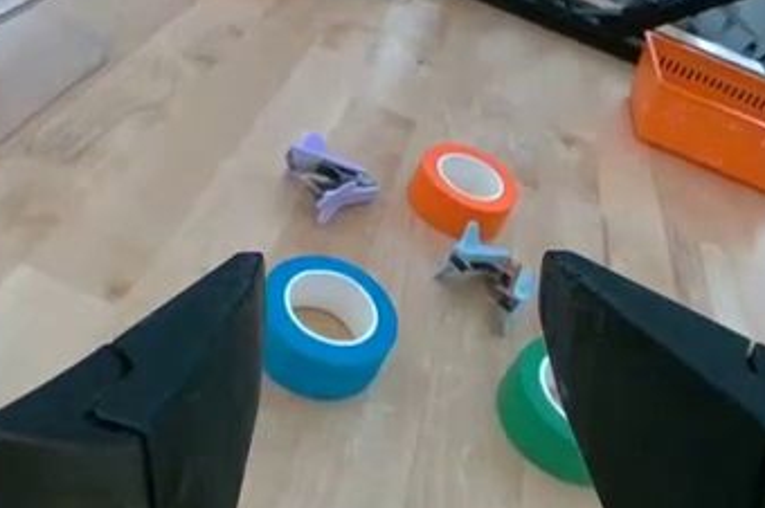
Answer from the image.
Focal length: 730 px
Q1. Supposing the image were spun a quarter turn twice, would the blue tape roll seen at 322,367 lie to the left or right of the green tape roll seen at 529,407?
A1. right

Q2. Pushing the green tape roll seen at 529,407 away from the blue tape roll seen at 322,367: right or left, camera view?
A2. right

